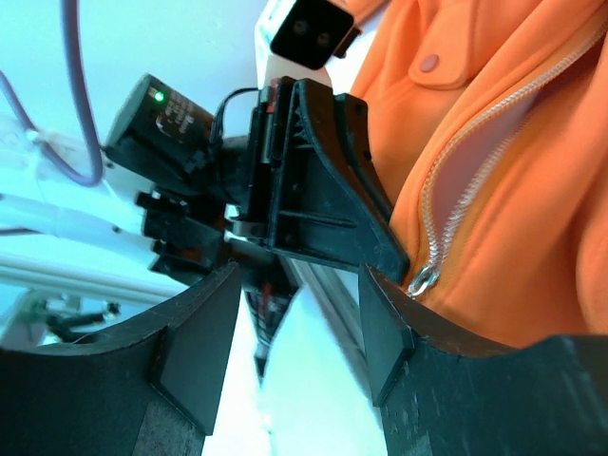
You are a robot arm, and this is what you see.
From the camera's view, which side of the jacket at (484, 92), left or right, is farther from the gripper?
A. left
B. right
B
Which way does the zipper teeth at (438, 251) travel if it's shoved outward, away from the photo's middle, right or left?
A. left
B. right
B
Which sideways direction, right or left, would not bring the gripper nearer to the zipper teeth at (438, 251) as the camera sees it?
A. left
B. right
A
